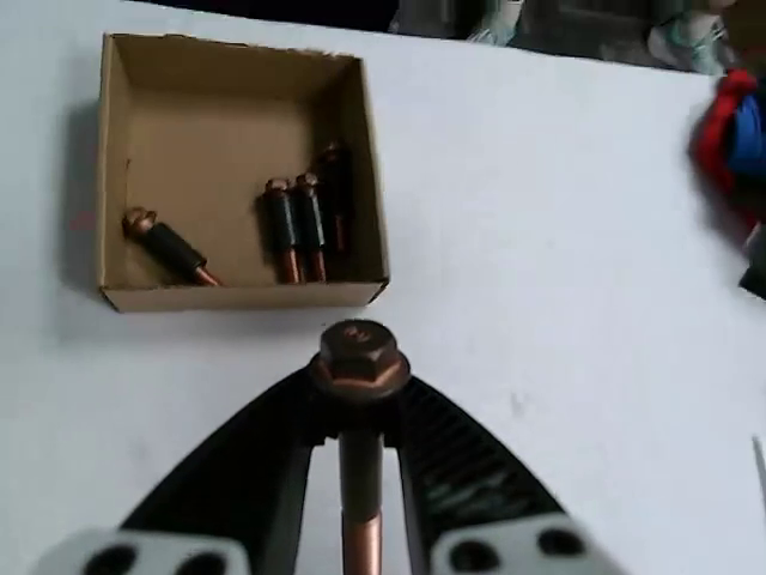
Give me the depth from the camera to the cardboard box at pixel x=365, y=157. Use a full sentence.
Along the camera's viewing axis, the cardboard box at pixel x=365, y=157 is 33.6 cm out.
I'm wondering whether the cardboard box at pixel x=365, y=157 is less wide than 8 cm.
no
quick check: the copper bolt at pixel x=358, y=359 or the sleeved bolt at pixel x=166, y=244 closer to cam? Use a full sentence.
In this photo, of the copper bolt at pixel x=358, y=359 and the sleeved bolt at pixel x=166, y=244, the one closer to the camera is the copper bolt.
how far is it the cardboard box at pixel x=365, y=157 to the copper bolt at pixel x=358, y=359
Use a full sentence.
Measured in 3D, the distance from the cardboard box at pixel x=365, y=157 to the copper bolt at pixel x=358, y=359 is 23.8 cm.
